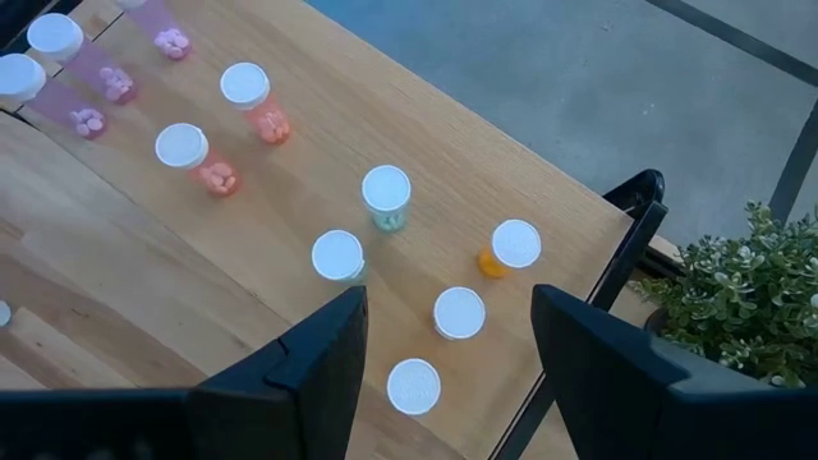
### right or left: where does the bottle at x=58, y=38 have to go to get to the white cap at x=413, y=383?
Right.

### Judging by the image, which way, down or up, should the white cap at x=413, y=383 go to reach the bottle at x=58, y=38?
Up.

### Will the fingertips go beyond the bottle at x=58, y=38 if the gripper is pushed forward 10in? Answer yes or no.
Yes.

